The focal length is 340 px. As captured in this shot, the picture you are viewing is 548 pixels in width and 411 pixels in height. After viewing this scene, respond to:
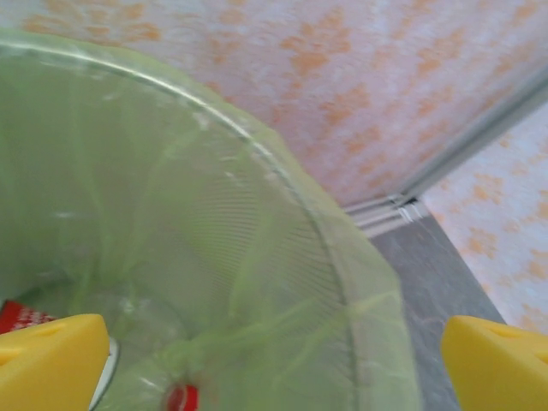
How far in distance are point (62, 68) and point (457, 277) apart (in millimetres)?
615

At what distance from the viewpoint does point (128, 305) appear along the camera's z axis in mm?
344

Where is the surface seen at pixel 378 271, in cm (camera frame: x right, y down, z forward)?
(4.9, 2.9, 15.0)

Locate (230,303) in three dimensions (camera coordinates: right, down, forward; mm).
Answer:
(-29, 71, 247)

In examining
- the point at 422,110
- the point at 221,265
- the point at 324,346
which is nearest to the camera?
the point at 324,346

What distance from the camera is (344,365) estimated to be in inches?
5.33

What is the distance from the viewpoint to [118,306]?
0.341m

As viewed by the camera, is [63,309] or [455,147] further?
[455,147]

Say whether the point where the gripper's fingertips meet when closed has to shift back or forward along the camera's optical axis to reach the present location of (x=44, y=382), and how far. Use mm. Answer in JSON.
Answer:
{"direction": "back", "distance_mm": 23}

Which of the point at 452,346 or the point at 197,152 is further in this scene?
the point at 197,152

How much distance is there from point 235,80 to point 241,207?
0.097m

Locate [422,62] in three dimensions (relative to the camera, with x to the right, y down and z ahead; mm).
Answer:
(141, -132, 307)

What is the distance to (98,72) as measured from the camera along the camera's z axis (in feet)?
0.522

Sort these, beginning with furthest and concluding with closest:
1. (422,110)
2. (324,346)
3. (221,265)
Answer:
(422,110)
(221,265)
(324,346)

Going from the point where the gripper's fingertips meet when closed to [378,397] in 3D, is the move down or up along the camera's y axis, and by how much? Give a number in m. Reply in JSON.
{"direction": "down", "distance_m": 0.037}

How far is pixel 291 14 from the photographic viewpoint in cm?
20.3

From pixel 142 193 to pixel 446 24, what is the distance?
0.273m

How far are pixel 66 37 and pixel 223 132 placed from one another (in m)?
0.088

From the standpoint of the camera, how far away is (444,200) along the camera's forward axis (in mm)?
620

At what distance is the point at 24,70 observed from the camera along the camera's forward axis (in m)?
0.151

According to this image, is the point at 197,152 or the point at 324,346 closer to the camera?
the point at 324,346

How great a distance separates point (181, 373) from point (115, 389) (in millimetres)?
60

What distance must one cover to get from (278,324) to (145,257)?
161 millimetres

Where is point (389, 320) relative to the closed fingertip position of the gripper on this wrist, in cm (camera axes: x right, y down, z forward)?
(4.9, 1.3, 4.6)

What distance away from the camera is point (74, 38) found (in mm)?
164

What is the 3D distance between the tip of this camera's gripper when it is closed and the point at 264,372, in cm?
11.2

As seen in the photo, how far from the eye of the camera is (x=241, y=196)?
188mm
